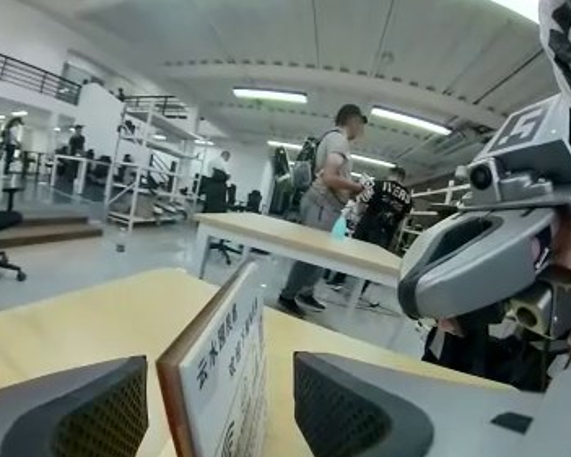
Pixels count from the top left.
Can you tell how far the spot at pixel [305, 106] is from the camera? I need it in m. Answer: 4.62
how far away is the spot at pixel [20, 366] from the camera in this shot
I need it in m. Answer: 0.09
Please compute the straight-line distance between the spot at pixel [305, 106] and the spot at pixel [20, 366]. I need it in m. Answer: 5.18
